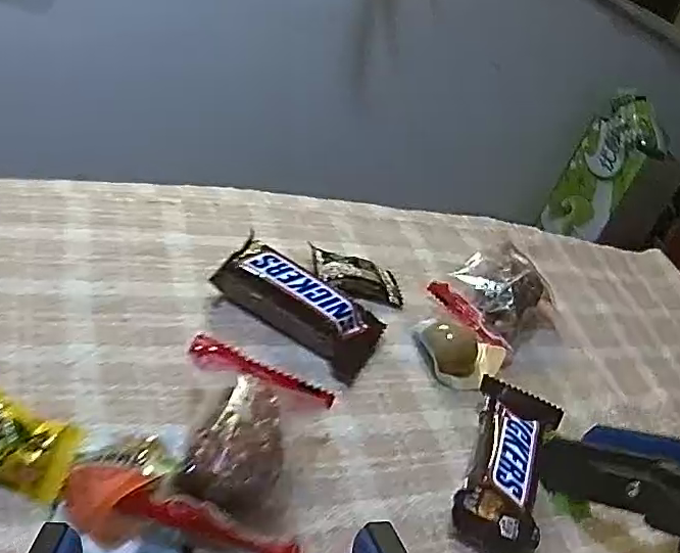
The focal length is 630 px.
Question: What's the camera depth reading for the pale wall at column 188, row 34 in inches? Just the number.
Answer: 26.8

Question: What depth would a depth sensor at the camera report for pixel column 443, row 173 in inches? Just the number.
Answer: 37.6

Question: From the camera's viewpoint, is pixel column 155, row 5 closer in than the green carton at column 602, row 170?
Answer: yep

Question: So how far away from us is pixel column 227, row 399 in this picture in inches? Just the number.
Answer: 7.9

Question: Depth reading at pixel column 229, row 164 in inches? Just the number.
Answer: 32.0

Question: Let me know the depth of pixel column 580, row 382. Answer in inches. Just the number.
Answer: 13.2

